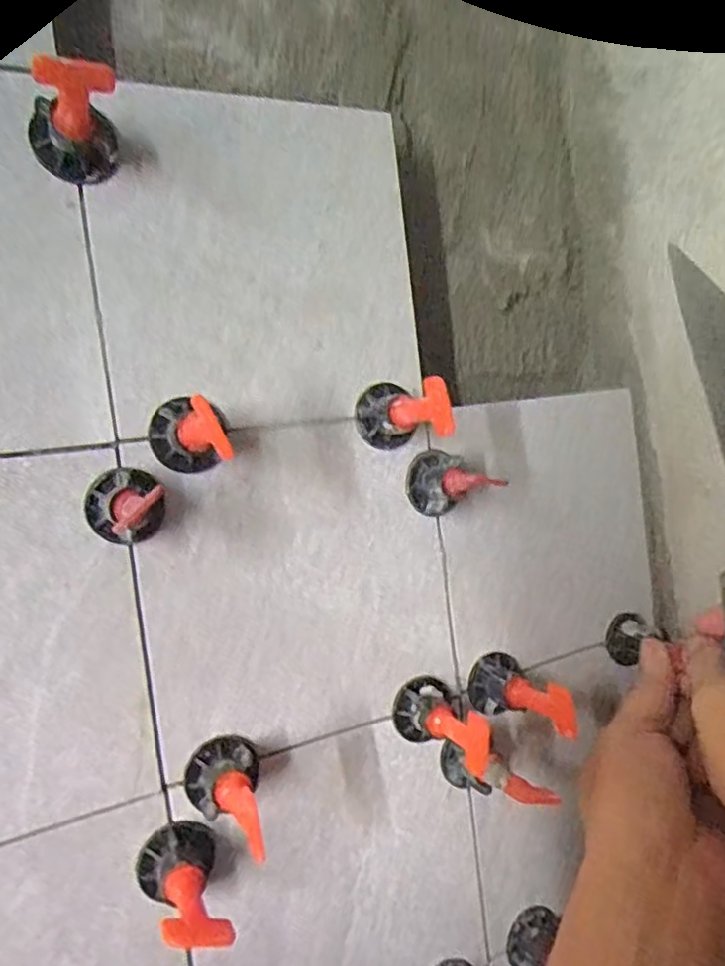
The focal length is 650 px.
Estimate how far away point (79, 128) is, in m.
0.236
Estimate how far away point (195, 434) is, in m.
0.252
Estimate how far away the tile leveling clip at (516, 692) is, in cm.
32.9
